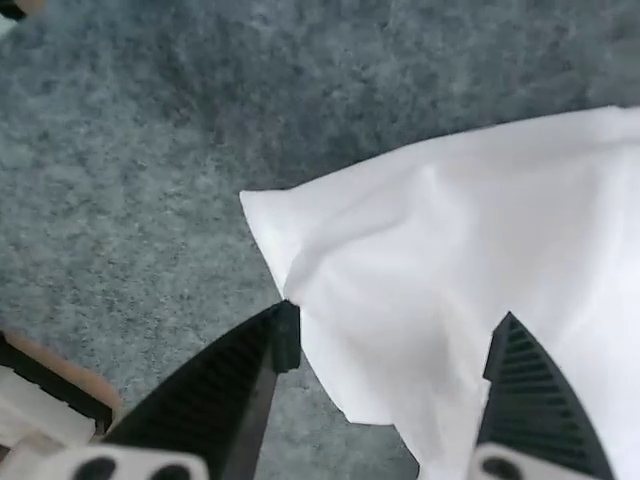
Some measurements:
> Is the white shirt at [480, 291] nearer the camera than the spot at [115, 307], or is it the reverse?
the white shirt at [480, 291]
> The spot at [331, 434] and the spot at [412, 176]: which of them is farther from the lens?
the spot at [331, 434]
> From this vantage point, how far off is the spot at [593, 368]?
149mm
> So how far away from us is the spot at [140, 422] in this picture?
84mm
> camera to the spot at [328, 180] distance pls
134mm
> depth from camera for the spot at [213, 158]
137mm
